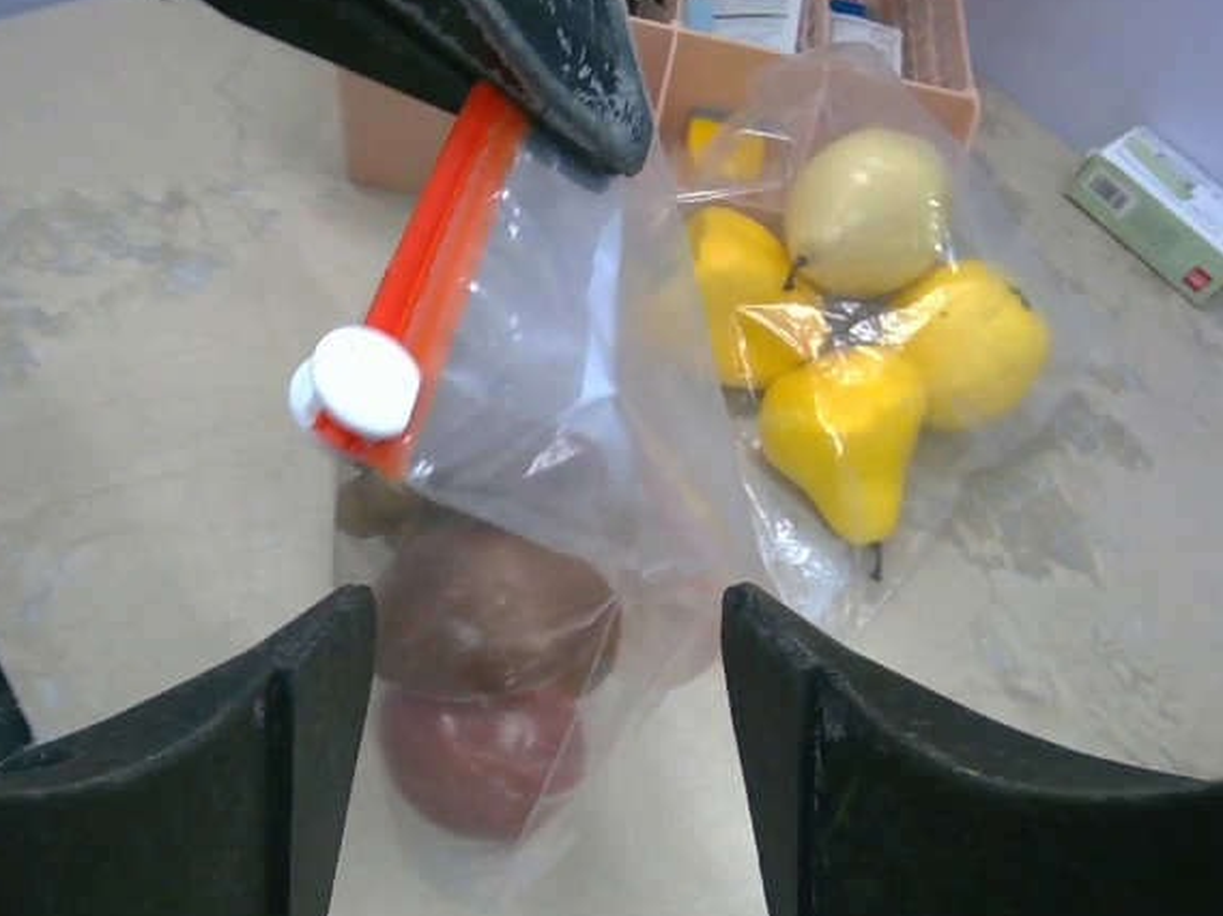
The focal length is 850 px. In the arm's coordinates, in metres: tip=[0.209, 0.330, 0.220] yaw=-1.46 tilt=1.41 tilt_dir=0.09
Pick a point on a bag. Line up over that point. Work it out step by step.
Bag: at (895, 338)
Spot straight below the gripper: (483, 813)
Error right in the image ≈ 0.176 m
Error up in the image ≈ 0.198 m
Image right, in the arm's axes = (cos(yaw), sin(yaw)) = (cos(-1.46), sin(-1.46)) = (0.111, -0.994)
Image up, in the arm's axes = (-sin(yaw), cos(yaw)) = (0.994, 0.111)
Move = error right * image right + error up * image up = 0.176 * (0.111, -0.994) + 0.198 * (0.994, 0.111) = (0.216, -0.153) m
Goal = tip + move = (0.209, 0.330) + (0.216, -0.153) = (0.425, 0.177) m
Distance to move = sqrt(0.216^2 + (-0.153)^2) = 0.265 m
Lined up before moving (within 0.02 m)? 0.265 >= 0.02, so no
